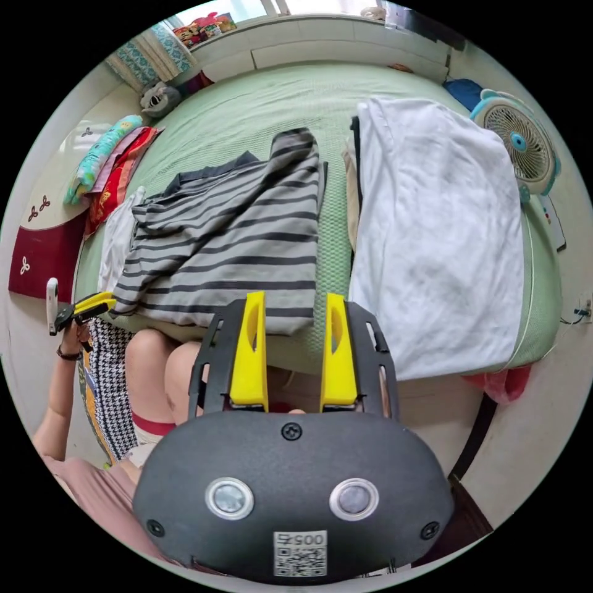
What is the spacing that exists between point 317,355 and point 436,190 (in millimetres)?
302

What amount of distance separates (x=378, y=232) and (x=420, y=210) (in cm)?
5.5

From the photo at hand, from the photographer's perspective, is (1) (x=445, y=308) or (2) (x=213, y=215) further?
(2) (x=213, y=215)

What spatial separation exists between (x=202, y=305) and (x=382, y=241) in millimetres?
307

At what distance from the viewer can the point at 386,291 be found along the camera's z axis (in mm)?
146

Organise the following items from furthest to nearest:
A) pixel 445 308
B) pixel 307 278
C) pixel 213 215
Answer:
1. pixel 213 215
2. pixel 307 278
3. pixel 445 308

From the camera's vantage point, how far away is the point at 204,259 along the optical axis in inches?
12.65

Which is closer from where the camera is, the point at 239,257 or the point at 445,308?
the point at 445,308

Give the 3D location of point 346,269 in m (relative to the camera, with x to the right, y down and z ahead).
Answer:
(0.081, -0.050, 0.280)

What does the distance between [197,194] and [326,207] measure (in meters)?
0.348

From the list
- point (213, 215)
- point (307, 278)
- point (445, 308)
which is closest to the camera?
point (445, 308)

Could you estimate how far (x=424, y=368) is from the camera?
14.5 centimetres

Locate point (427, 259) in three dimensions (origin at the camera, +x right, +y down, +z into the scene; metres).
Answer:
(0.125, -0.038, 0.137)

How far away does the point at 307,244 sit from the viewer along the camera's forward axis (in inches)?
11.01

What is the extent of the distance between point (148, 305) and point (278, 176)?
43.6 centimetres

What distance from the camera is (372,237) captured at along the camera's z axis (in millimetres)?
171

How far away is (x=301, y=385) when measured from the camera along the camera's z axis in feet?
2.662

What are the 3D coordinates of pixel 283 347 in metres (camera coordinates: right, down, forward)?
(-0.028, 0.087, 0.300)

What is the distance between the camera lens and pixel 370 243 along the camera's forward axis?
0.567ft

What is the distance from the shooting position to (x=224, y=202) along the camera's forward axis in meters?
0.335

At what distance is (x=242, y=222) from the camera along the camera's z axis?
1.005ft

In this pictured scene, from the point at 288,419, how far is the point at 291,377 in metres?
0.848

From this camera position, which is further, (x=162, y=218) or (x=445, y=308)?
(x=162, y=218)
